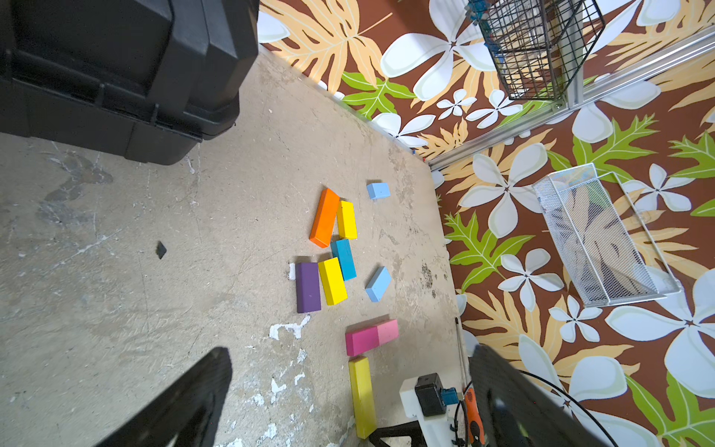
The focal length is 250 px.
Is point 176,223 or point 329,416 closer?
point 176,223

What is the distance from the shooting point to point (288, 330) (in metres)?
0.31

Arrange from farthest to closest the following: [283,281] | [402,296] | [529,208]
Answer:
[529,208] → [402,296] → [283,281]

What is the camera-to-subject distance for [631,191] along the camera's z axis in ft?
1.83

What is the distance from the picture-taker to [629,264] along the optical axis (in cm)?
54.0

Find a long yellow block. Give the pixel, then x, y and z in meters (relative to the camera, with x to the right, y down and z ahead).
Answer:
(362,395), at (0.010, 0.231, 0.353)

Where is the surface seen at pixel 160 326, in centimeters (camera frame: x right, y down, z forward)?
(-17.2, 8.8, 22.1)

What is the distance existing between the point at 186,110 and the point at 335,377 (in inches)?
13.19

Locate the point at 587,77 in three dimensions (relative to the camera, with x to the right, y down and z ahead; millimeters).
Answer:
(550, -315, 590)

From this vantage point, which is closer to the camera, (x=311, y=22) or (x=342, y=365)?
(x=342, y=365)

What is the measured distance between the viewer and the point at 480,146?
2.584ft

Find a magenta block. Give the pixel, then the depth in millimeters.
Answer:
[362,340], 379 millimeters

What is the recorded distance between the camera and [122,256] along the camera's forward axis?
21.4cm

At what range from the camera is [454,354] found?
24.40 inches

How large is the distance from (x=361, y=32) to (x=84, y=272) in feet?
1.56

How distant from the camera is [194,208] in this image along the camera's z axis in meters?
0.27

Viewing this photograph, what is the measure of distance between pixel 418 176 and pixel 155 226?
2.075 ft

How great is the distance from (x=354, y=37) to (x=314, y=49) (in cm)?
7.5

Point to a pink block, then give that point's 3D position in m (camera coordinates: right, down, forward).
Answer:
[388,331], at (0.057, 0.179, 0.430)

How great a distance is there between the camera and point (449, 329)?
63.3 cm
